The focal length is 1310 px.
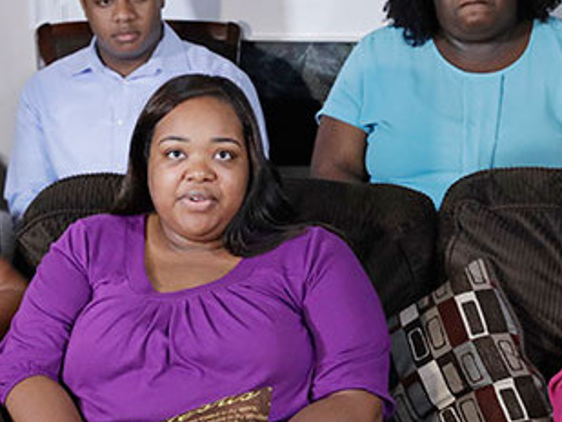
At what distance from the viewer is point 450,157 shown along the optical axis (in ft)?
9.58

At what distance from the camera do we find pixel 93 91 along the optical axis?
324cm

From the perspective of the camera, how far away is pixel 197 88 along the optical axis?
2051 millimetres

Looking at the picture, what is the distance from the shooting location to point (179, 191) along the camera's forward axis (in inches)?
79.5

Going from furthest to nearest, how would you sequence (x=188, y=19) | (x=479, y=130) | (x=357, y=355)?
(x=188, y=19) > (x=479, y=130) > (x=357, y=355)

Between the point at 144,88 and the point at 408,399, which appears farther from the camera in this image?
the point at 144,88

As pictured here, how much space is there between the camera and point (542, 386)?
2119 mm

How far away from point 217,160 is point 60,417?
45 cm

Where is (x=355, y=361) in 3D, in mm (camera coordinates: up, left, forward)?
(-222, -111, 1954)

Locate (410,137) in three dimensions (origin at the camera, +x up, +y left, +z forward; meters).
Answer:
(0.16, -0.29, 2.93)

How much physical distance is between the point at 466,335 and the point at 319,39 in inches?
77.3

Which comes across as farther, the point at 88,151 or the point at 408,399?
the point at 88,151

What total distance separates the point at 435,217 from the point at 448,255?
4.2 inches

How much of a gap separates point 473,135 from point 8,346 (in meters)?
1.25

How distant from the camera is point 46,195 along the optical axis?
8.03 feet

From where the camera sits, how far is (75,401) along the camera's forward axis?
80.4 inches

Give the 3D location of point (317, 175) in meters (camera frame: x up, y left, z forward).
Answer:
(0.08, -0.08, 3.03)

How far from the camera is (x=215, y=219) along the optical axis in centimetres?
203

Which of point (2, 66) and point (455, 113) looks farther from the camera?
point (2, 66)

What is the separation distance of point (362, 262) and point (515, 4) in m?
0.95

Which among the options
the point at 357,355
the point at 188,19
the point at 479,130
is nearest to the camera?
the point at 357,355

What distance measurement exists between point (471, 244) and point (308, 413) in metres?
0.51

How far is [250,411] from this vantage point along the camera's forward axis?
172 centimetres
